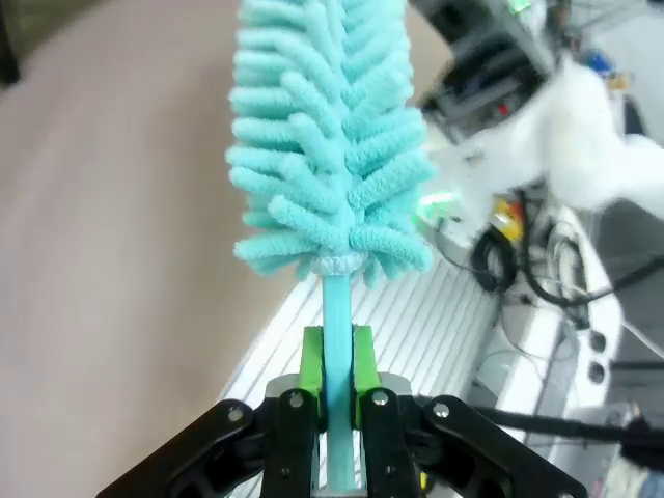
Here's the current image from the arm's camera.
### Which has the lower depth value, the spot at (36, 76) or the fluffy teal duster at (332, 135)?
The fluffy teal duster at (332, 135)

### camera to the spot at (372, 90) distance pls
~12.3 centimeters

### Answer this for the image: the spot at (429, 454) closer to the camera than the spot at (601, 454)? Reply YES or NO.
YES

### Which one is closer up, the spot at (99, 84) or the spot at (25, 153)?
The spot at (25, 153)

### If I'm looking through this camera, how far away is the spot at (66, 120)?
~33.4 centimeters

